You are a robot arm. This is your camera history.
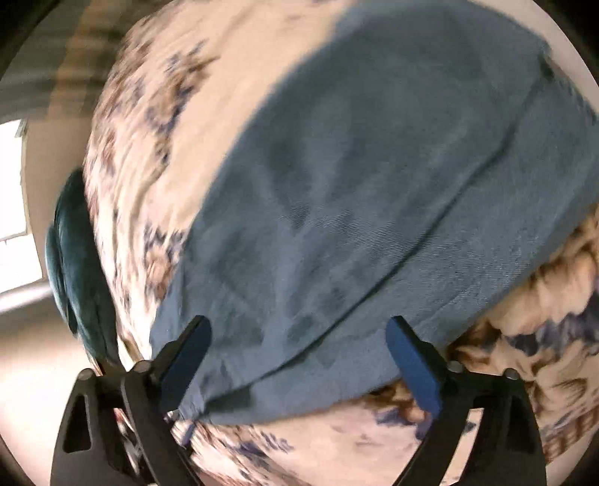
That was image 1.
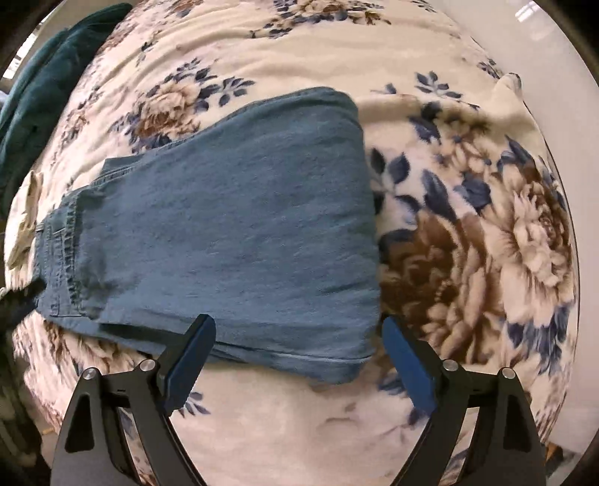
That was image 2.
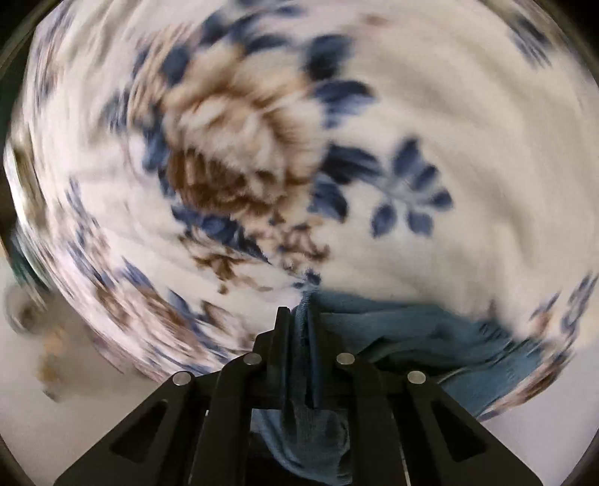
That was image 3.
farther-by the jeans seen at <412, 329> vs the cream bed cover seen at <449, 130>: 4.6 cm
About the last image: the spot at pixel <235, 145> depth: 10.3 cm
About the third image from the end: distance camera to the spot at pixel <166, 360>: 7.5 cm
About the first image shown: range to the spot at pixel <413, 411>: 15.7 cm
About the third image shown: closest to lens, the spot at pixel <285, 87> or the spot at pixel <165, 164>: the spot at pixel <285, 87>
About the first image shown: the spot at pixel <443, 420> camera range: 4.2 cm
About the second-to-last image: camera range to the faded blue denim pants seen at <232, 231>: 17.4 cm
